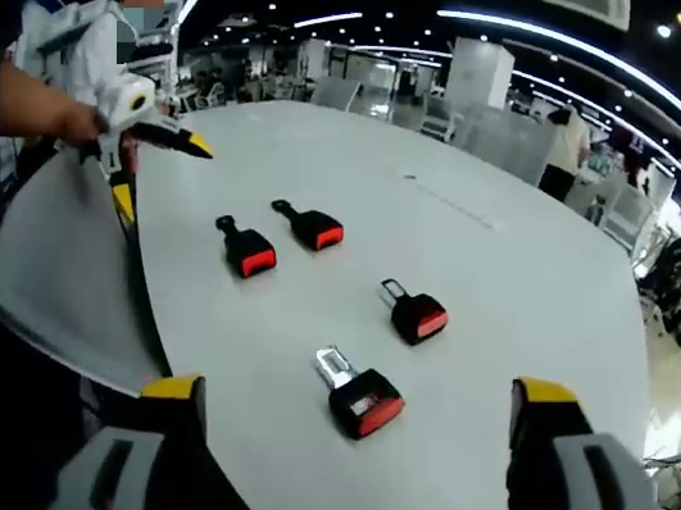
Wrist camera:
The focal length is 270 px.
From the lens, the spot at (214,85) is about 4.195m away.
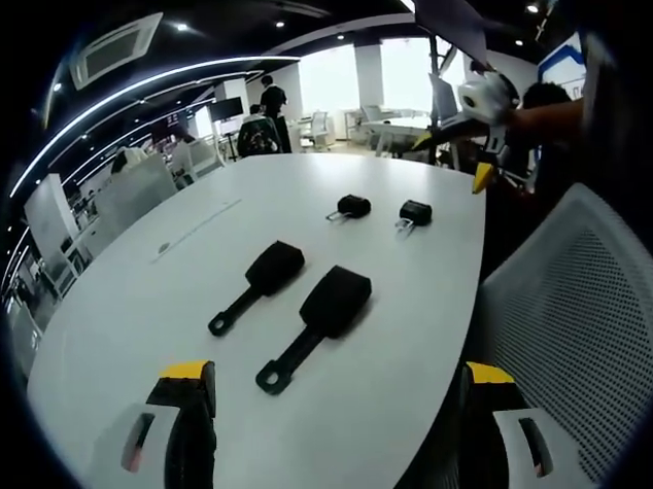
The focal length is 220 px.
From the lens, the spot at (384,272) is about 0.272m away.
